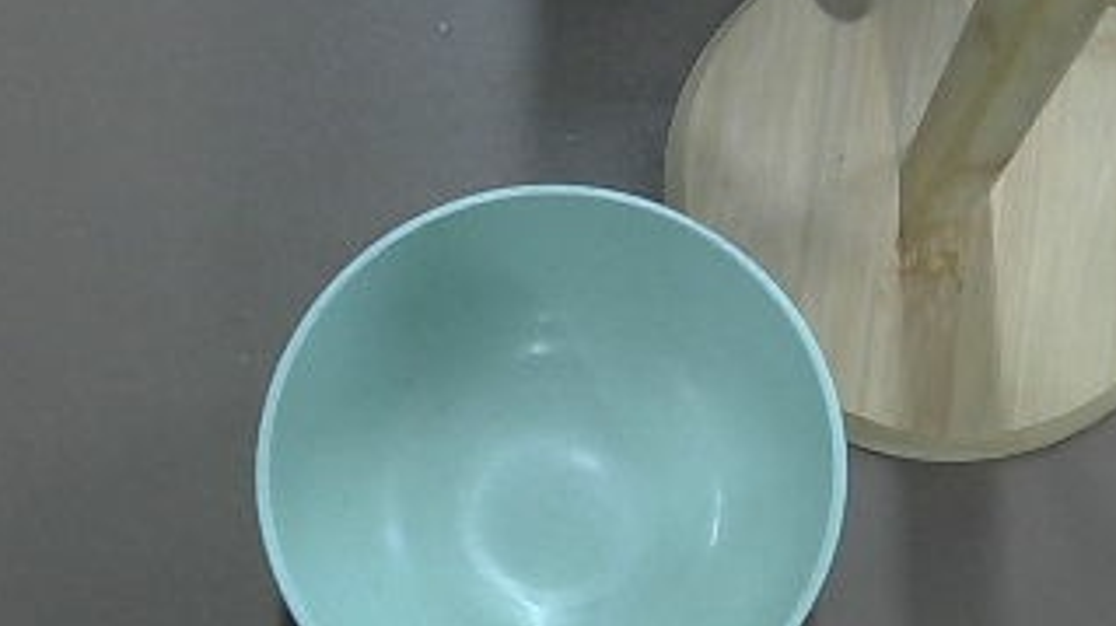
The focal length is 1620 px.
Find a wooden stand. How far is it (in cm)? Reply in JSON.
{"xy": [935, 127], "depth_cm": 38.9}
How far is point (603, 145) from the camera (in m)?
0.448
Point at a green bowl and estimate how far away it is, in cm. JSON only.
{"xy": [554, 449], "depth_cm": 41.8}
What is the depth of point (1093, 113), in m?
0.443
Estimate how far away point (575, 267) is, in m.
0.401
